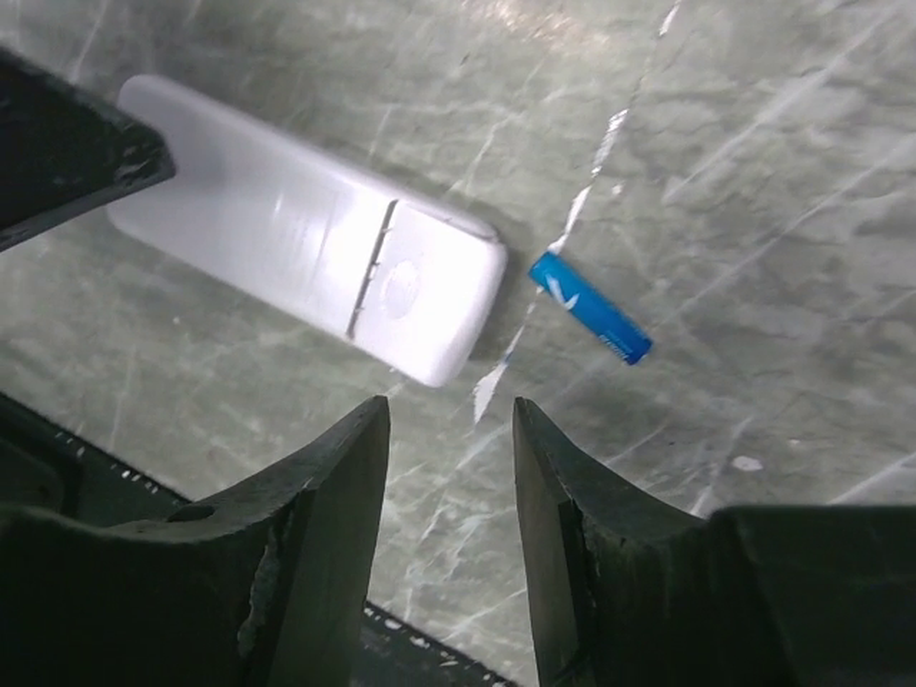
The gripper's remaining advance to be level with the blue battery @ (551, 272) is 42 millimeters.
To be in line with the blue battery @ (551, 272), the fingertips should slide 30 millimeters to the right.
